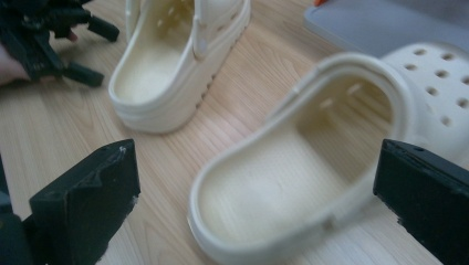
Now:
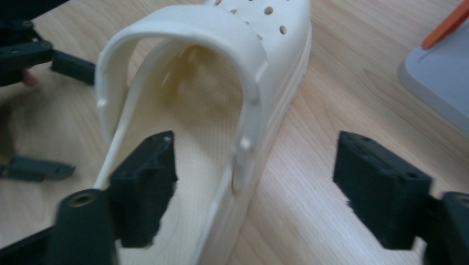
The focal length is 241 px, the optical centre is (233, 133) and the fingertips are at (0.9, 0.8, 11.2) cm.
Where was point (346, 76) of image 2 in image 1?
[272, 25]
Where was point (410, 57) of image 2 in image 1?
[307, 11]
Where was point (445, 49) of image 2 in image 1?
[327, 6]
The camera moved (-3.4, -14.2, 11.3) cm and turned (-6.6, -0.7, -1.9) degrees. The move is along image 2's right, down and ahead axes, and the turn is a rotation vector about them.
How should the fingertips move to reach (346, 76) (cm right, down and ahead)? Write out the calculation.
Match in image 1: (272, 25)
Lens distortion: small
Without the rotation = (272, 25) rotated by (6.6, 0.7, 1.9) degrees = (282, -9)
Disparity in y = -9 - 76 = -85 px
Pixels from centre = -9 - 133 = -142 px
Depth = (focal length × move down - pixels from centre × move ahead) / disparity = (241 × (-14.2) - (-142) × 11.3) / (-85) = (-3422.2 - (-1604.6)) / (-85) = -1817.6 / (-85) = 21.4 cm
Right of the camera = (x - centre x) × depth / focal length = (346 - 233) × 21.4 / 241 = 10.0 cm
Down from the camera = (y - centre y) × depth / focal length = (76 - 133) × 21.4 / 241 = -5.1 cm
Offset = (right, down, depth) - fingertips = (10.0, -5.1, 21.4) - (0.9, 0.8, 11.2) = (9.1, -5.9, 10.2) cm
Between the fingers? no
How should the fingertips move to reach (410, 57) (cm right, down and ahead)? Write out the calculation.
Match in image 1: (307, 11)
Lens distortion: small
Without the rotation = (307, 11) rotated by (6.6, 0.7, 1.9) degrees = (320, -24)
Disparity in x = 320 - 410 = -90 px
Pixels from centre = 320 - 233 = 87 px
Depth = (focal length × move right - pixels from centre × move ahead) / disparity = (241 × (-3.4) - 87 × 11.3) / (-90) = (-819.4 - 983.1) / (-90) = -1802.5 / (-90) = 20.0 cm
Right of the camera ≈ 14.9 cm
Down from the camera ≈ -6.3 cm
Offset = (right, down, depth) - fingertips = (14.9, -6.3, 20.0) - (0.9, 0.8, 11.2) = (14.0, -7.1, 8.8) cm
Between the fingers? no
